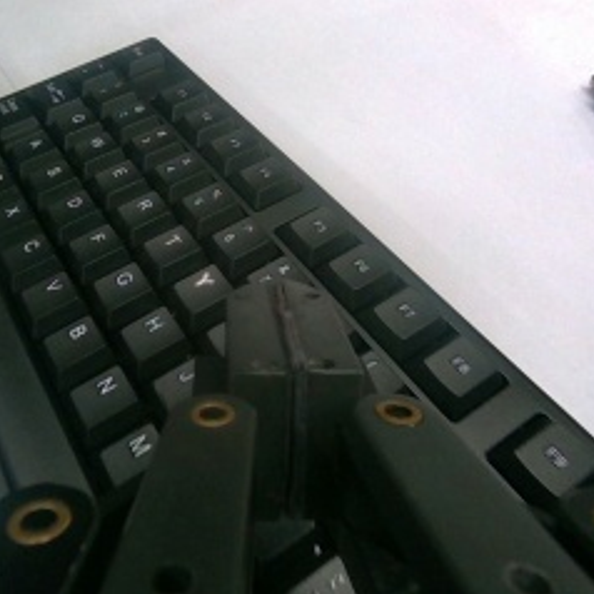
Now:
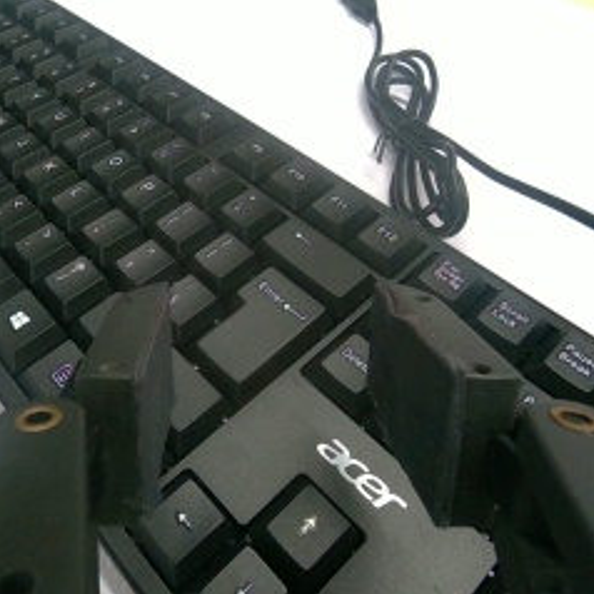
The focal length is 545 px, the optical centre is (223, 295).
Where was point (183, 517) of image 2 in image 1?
out of view
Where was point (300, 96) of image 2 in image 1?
[560, 281]
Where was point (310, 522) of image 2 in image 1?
out of view
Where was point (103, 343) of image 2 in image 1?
on the gripper
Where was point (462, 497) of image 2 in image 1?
on the gripper
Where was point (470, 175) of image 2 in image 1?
out of view
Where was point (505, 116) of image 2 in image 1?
out of view
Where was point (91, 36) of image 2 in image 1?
[274, 171]
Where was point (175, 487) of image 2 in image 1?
out of view
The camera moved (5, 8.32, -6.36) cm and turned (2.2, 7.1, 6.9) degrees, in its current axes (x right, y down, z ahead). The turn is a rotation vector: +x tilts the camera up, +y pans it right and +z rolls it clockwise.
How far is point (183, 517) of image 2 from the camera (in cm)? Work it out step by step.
In image 1: out of view, so can't triangulate
Depth by eye ≈ 11.7 cm
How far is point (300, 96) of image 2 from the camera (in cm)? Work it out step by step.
In image 1: (560, 281)
Lens distortion: small
Corrected for the turn = (560, 281) rotated by (-2.2, -7.1, -6.9) degrees = (470, 268)
Disparity in y = 268 - 96 = 172 px
Pixels from centre = 268 - 295 = -27 px
Depth = (focal length · move down - pixels from centre · move ahead) / disparity = (545 · 8.32 - (-27) · (-6.36)) / 172 = (4534.4 - 171.72) / 172 = 4362.68 / 172 = 25.4 cm
